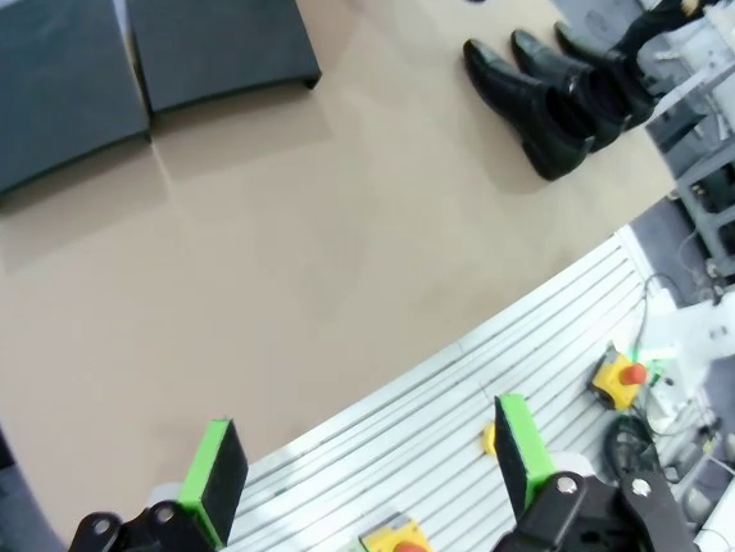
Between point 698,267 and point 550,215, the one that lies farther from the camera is point 698,267.
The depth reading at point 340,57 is 0.638 meters.
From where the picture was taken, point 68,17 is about 0.416 meters away.
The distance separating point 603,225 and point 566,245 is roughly 0.107 meters.
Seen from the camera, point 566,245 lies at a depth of 0.668 meters.
